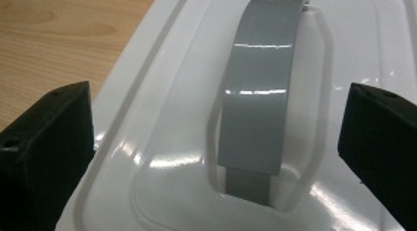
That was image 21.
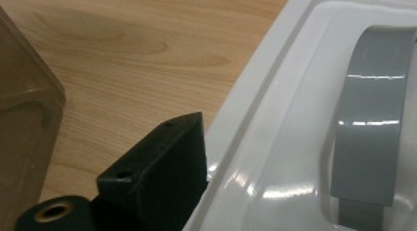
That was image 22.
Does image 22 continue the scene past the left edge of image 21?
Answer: yes
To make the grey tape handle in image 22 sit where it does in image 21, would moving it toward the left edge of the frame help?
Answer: yes
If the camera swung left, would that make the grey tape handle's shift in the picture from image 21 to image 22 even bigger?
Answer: yes
